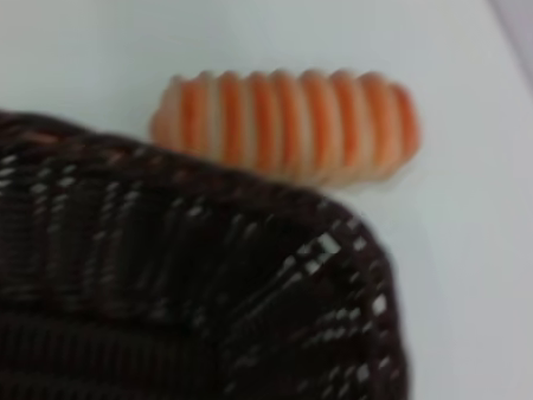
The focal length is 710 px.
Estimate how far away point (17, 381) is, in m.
0.297
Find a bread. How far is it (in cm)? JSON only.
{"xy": [287, 124], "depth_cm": 34.6}
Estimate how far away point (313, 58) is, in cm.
43.9
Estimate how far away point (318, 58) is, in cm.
44.0
